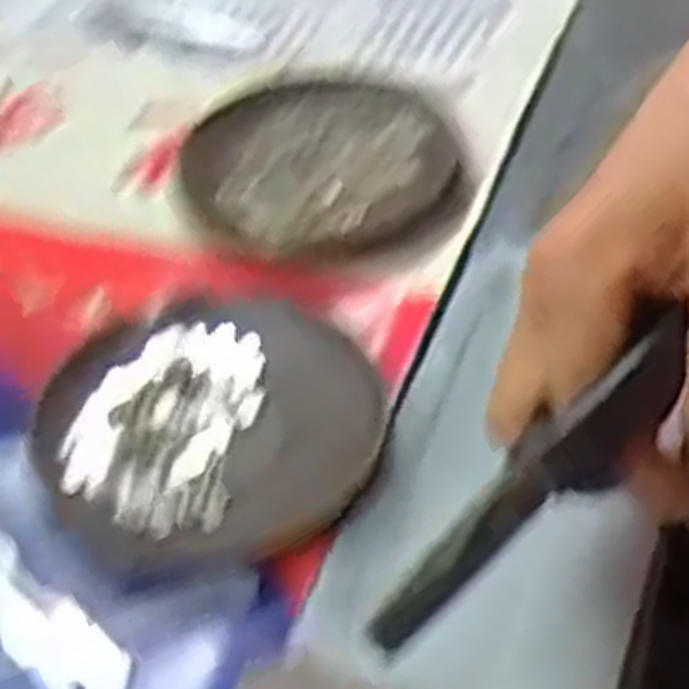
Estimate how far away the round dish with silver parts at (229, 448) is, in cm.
42.2
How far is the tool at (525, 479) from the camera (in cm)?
30.7
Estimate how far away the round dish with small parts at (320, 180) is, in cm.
51.6
